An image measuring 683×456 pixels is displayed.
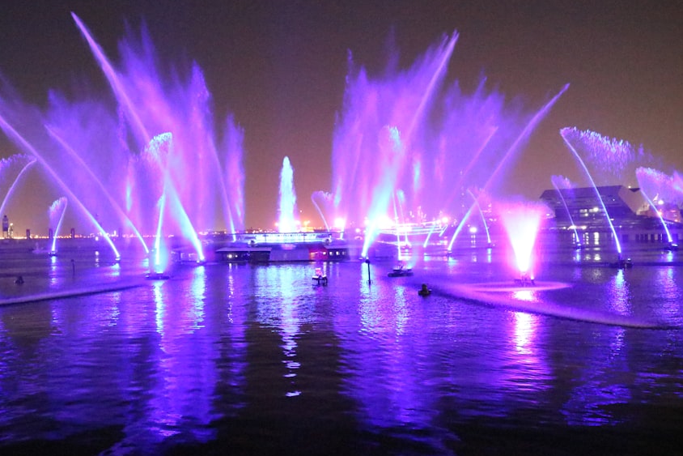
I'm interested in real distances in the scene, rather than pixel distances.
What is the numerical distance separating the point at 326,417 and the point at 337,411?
38cm

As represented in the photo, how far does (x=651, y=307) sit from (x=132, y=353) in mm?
20110

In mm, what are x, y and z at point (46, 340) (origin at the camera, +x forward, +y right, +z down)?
(19966, -9420, 3594)

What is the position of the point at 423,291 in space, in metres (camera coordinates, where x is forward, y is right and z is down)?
(32.33, 4.25, 3.31)

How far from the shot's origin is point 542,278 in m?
41.8

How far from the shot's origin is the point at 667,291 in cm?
3182

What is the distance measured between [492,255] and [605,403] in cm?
6791

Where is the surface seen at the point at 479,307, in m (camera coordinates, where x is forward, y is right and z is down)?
(26.94, 5.94, 3.42)

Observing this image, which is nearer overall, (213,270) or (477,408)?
(477,408)

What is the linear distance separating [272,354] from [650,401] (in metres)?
9.38

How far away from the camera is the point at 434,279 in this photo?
42.6 metres

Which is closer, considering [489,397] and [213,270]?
[489,397]

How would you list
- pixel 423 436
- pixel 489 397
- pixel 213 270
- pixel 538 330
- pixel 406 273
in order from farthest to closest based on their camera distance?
pixel 213 270
pixel 406 273
pixel 538 330
pixel 489 397
pixel 423 436

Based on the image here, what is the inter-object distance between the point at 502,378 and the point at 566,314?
11386mm

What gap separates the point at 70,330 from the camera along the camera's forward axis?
869 inches

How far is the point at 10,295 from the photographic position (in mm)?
36971

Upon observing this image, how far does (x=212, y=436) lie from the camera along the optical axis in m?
10.3

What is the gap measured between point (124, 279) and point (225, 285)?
12.0 metres

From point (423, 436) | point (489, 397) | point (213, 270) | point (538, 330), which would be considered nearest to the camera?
point (423, 436)

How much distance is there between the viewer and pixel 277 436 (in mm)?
10221

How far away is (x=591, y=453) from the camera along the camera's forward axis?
9239 mm

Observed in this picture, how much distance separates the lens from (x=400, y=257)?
259 feet
